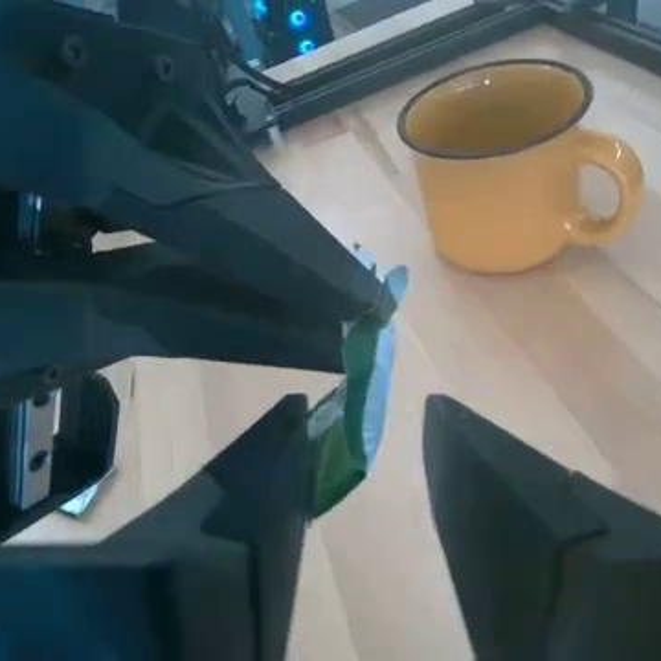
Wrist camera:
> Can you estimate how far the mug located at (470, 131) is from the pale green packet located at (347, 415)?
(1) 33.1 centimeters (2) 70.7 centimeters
1
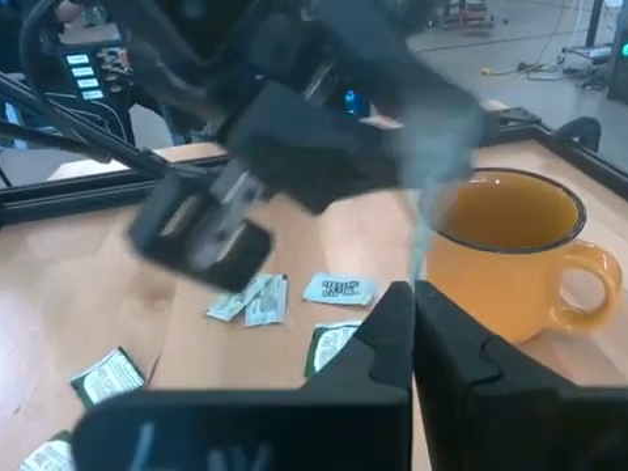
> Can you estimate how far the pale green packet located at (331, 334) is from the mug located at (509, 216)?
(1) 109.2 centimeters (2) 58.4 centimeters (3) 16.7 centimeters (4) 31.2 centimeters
3
